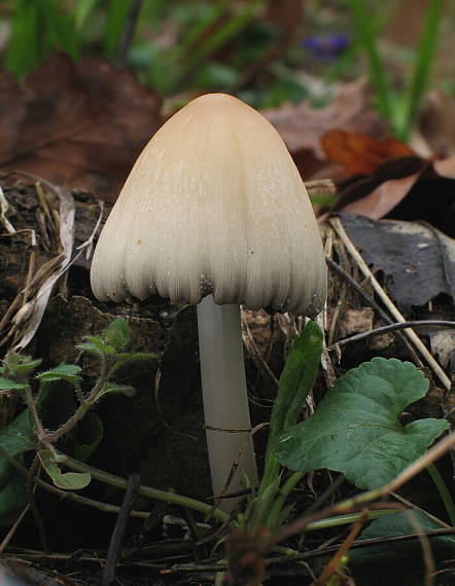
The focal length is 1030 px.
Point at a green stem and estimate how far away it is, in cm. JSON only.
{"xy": [148, 489], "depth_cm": 18.9}
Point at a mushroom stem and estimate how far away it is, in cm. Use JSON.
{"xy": [224, 398], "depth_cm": 19.7}
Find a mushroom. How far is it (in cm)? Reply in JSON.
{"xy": [214, 248], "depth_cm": 17.3}
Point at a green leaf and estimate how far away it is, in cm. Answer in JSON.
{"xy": [292, 393], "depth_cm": 19.2}
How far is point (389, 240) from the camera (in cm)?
24.1
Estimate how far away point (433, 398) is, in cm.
20.6
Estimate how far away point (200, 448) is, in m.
0.214
